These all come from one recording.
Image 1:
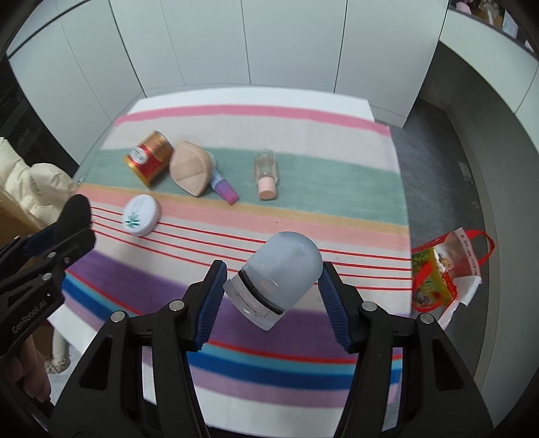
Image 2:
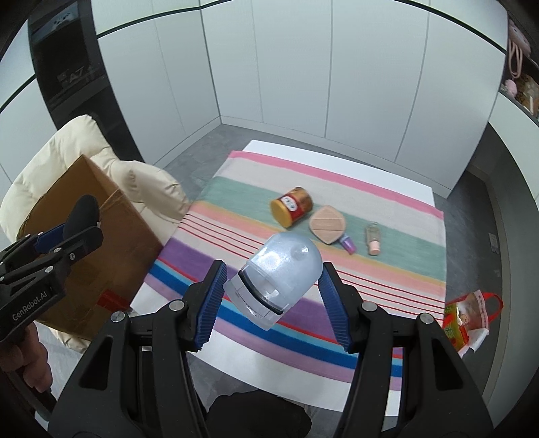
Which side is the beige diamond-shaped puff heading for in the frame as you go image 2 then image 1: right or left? left
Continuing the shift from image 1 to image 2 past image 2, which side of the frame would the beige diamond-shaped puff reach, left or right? right
